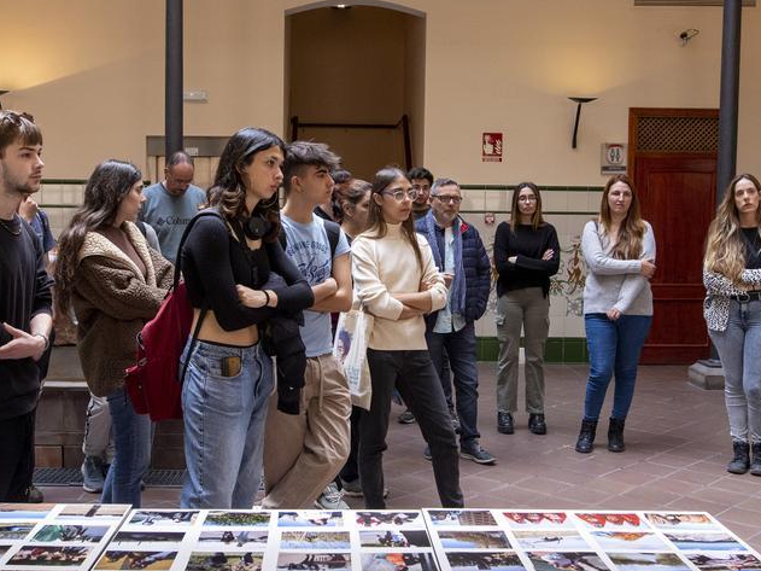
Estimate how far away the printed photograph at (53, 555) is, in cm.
227.9
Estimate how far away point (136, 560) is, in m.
2.273
